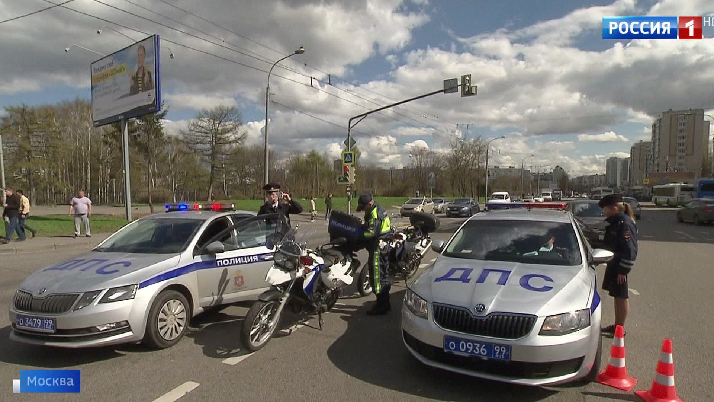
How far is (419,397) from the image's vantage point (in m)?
3.49

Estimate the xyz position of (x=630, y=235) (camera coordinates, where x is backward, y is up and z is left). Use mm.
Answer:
(-4789, -390, -3069)

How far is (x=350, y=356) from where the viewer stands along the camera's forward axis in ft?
14.4

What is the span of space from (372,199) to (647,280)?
621 cm

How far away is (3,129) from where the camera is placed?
4281 cm

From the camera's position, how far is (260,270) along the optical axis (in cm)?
574

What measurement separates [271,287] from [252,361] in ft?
2.73

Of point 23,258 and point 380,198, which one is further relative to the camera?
point 380,198

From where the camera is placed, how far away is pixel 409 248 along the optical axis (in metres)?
8.14

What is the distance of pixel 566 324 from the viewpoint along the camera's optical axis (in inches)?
133

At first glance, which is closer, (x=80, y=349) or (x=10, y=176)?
(x=80, y=349)

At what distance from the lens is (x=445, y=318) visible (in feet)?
11.7

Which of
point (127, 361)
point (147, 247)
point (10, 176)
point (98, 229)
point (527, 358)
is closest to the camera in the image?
point (527, 358)

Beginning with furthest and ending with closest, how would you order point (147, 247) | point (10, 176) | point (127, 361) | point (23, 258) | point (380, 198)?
point (380, 198)
point (10, 176)
point (23, 258)
point (147, 247)
point (127, 361)

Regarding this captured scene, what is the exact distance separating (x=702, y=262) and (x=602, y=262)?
8.67m

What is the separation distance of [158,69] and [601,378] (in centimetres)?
2001

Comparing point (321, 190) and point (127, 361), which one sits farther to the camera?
point (321, 190)

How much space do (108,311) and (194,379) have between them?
106 centimetres

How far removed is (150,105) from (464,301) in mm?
19579

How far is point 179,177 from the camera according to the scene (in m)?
57.5

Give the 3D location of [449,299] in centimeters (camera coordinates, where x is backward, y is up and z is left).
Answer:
(-365, -84, -79)

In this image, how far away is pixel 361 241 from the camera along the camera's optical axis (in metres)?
5.86

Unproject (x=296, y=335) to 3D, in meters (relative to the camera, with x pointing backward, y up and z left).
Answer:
(-5.05, -1.59, 0.72)
